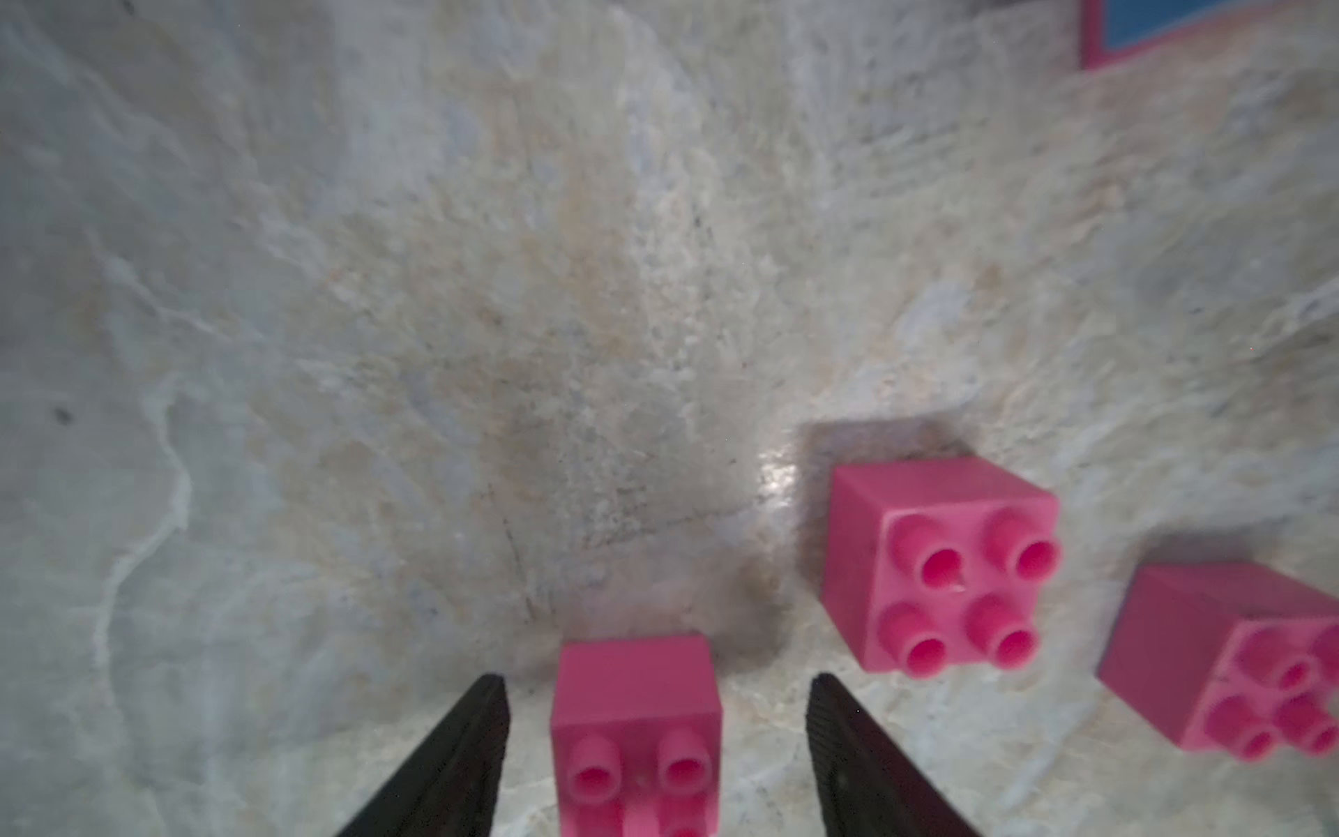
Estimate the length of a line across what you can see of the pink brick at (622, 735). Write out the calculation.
Actual size ≈ 3.1 cm
Edges: (551, 735), (721, 735)
Size in pixels = 721 − 551 = 170 px
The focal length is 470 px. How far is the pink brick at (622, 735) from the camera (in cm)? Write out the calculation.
Distance = focal length × actual size / size in pixels = 470 × 3.1 / 170 = 8.6 cm
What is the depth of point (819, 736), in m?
0.089
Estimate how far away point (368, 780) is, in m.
0.108
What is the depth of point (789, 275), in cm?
8.3
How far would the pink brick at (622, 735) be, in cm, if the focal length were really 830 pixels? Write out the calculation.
Distance = focal length × actual size / size in pixels = 830 × 3.1 / 170 = 15.1 cm
